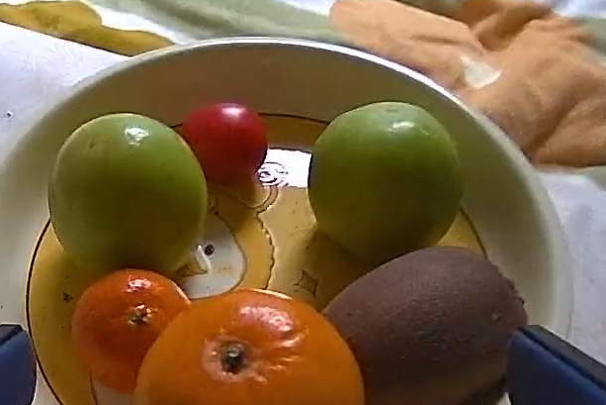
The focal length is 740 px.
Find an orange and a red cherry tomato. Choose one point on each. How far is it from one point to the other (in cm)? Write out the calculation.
Orange: at (251, 386), depth ≈ 16.4 cm
Red cherry tomato: at (223, 136), depth ≈ 26.8 cm
Difference across the image ≈ 6.1 cm
Depth difference = 26.8 - 16.4 = 10.4 cm
Straight-line distance = √(difference across the image² + depth difference²) = √(6.1² + 10.4²) = 12.1 cm
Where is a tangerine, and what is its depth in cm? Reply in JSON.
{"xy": [125, 310], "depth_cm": 20.3}
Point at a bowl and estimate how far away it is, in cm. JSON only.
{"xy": [15, 274], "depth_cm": 23.8}
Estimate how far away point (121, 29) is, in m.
0.65
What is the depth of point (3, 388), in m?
0.11
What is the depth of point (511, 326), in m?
0.20
